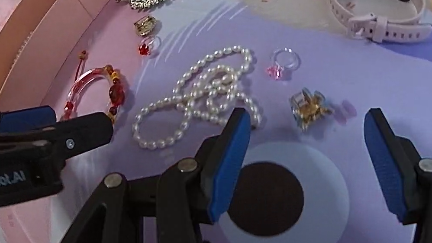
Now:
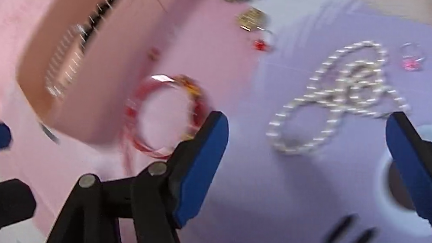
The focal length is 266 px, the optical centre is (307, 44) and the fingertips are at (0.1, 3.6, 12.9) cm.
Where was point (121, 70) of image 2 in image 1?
[53, 69]
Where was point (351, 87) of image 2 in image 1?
[208, 93]
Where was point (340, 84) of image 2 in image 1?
[196, 89]
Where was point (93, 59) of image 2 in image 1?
[28, 58]
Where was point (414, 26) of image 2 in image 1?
[297, 30]
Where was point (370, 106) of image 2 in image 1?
[222, 114]
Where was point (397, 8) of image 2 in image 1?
[284, 12]
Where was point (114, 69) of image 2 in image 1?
[46, 68]
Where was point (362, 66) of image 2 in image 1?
[223, 73]
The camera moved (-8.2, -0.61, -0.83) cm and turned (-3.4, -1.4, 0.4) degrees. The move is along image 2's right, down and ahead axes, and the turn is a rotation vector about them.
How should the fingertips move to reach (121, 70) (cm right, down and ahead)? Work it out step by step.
In image 1: (53, 69)
Lens distortion: too large to triangulate
Depth by eye ≈ 17.2 cm
Right of the camera ≈ -14.7 cm
Down from the camera ≈ 2.1 cm
Offset = (right, down, depth) − fingertips = (-14.7, 2.1, 17.2) − (0.1, 3.6, 12.9) = (-14.8, -1.5, 4.3) cm
Between the fingers? no
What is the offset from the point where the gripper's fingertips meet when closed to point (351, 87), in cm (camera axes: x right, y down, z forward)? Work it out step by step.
In image 1: (208, 93)
Lens distortion: small
Corrected for the turn = (208, 93) rotated by (3.4, 1.4, -0.4) degrees = (216, 77)
Shift in x = 216 − 351 = -135 px
Pixels from centre = 216 − 307 = -91 px
Depth = (focal length × move right − pixels from centre × move ahead) ÷ shift = (266 × (-8.2) − (-91) × (-0.83)) ÷ (-135) = (-2181.2 − 75.53) ÷ (-135) = -2256.73 ÷ (-135) = 16.7 cm
Right of the camera = (x − centre x) × depth ÷ focal length = (351 − 307) × 16.7 ÷ 266 = 2.8 cm
Down from the camera = (y − centre y) × depth ÷ focal length = (87 − 44) × 16.7 ÷ 266 = 2.7 cm
Offset = (right, down, depth) − fingertips = (2.8, 2.7, 16.7) − (0.1, 3.6, 12.9) = (2.7, -0.9, 3.8) cm
Between the fingers? no
